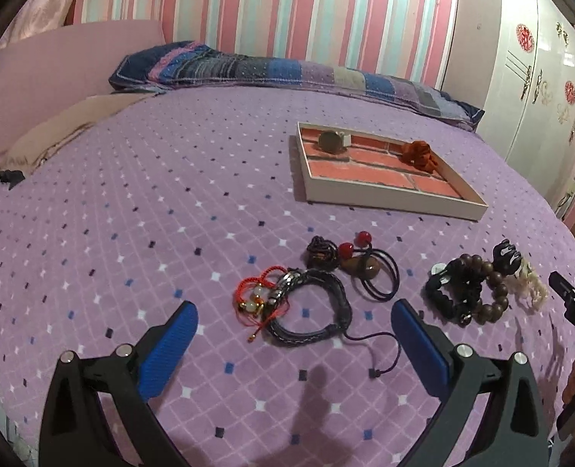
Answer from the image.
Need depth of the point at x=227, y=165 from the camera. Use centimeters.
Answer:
35.2
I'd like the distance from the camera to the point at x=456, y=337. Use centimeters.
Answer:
16.4
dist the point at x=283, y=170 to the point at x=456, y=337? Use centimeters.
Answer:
31.8
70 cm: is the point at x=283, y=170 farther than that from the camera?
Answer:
no
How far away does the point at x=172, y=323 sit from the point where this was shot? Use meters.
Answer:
0.084
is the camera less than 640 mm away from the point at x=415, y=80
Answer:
no
